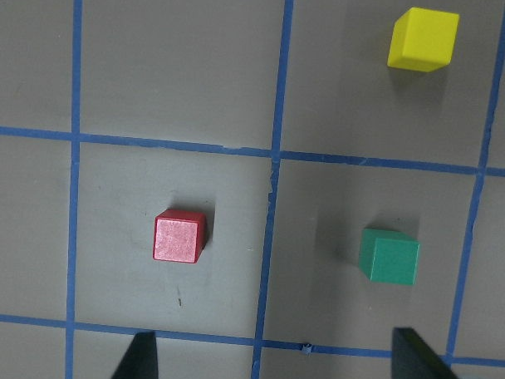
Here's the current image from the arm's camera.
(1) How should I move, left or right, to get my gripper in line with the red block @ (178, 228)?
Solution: Left
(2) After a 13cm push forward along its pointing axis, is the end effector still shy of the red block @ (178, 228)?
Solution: Yes
